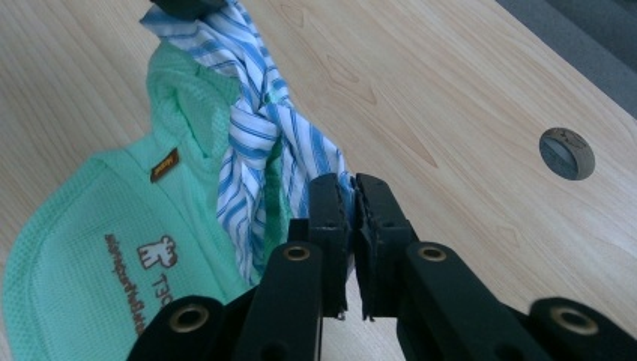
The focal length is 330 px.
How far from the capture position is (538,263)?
23.6 centimetres

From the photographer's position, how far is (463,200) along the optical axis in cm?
24.7

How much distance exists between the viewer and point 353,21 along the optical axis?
29.9 cm

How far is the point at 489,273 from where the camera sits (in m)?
0.230

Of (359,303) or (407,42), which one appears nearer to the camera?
(359,303)

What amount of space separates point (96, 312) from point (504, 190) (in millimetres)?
293

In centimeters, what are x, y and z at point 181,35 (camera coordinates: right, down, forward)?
(-4.8, -5.1, 11.4)

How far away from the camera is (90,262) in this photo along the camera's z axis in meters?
0.204

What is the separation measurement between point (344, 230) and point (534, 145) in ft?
0.861

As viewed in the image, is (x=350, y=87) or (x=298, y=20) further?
(x=298, y=20)

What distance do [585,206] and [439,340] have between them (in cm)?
27.8

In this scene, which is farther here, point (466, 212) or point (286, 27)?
point (286, 27)

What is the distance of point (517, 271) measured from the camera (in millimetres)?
232

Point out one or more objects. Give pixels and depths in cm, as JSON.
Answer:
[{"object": "round grey plug", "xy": [565, 151], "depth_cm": 27.3}]

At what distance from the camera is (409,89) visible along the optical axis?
0.279 metres

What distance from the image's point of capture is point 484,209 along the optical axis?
24.6cm

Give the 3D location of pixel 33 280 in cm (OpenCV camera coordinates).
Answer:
(-17.3, 6.1, 19.7)

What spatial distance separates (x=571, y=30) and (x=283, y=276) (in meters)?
1.340
